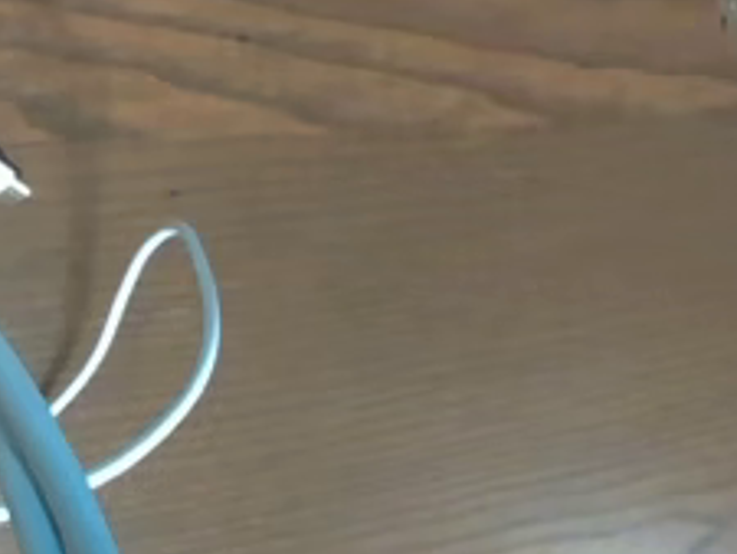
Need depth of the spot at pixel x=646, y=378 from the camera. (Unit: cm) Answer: Roughly 46.8 cm
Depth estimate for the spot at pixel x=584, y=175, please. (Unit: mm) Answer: Roughly 431 mm
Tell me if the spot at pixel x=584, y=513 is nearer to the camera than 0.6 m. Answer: Yes
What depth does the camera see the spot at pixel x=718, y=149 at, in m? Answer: Roughly 0.483 m
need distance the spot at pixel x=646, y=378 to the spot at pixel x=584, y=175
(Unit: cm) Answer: Roughly 9.3 cm
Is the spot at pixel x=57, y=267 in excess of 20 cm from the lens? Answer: Yes
